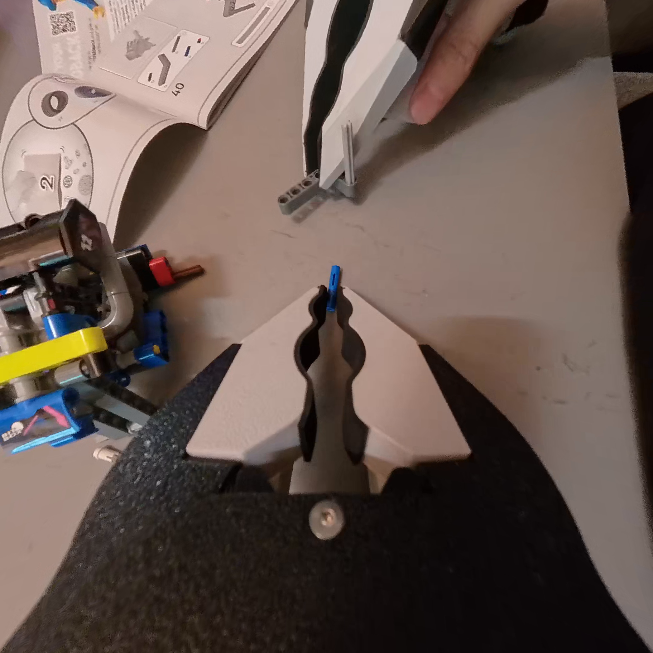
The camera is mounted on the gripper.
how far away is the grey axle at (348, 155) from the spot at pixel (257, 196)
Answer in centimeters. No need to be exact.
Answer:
7 centimeters
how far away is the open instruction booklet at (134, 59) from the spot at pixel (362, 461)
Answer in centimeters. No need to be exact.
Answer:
29 centimeters
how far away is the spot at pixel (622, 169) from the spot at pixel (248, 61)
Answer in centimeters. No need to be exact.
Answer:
23 centimeters
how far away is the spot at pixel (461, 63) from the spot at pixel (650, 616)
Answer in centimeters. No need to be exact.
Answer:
23 centimeters
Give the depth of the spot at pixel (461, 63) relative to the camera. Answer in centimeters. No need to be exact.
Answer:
13 centimeters
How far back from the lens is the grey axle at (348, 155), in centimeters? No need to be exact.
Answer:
13 centimeters
